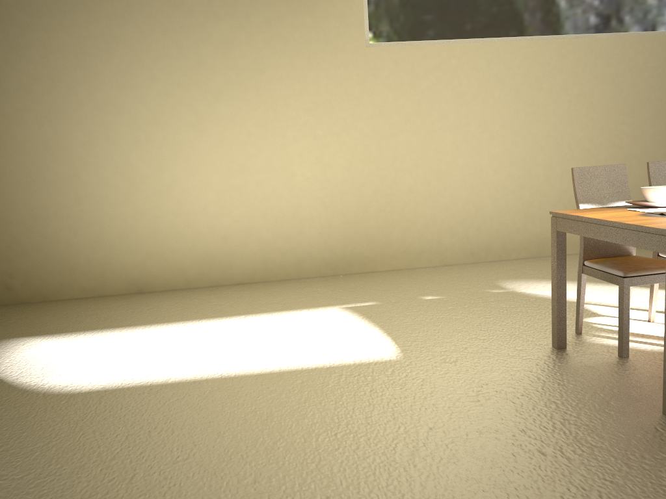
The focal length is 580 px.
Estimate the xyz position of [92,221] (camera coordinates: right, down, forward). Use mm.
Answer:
(-2266, -261, 5439)

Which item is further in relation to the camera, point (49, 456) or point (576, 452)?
point (49, 456)

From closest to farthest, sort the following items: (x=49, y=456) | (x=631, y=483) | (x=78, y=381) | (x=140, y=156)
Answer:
(x=631, y=483)
(x=49, y=456)
(x=78, y=381)
(x=140, y=156)

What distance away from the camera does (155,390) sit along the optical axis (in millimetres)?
3075

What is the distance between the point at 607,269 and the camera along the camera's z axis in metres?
3.17

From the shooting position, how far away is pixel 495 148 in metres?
5.85

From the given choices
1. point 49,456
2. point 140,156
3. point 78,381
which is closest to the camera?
point 49,456

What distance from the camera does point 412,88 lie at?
223 inches

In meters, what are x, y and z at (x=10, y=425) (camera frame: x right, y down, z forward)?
(-1.54, 0.84, 2.75)

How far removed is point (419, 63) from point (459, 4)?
2.43 feet

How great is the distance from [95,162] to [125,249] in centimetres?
85

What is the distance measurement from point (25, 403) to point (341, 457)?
1.81 metres

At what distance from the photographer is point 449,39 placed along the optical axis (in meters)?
5.73

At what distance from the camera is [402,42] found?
5.68 metres

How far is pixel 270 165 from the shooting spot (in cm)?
558

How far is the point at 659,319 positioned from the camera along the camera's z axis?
12.2 feet

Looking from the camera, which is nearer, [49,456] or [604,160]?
[49,456]

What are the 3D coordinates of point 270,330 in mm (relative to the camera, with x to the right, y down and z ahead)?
(-442, 570, 4057)

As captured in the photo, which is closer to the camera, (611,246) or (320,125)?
(611,246)

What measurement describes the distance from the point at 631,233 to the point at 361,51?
3658mm

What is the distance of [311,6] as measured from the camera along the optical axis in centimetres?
542

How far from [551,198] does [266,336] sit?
3618 millimetres

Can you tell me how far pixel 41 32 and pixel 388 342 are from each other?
417 cm
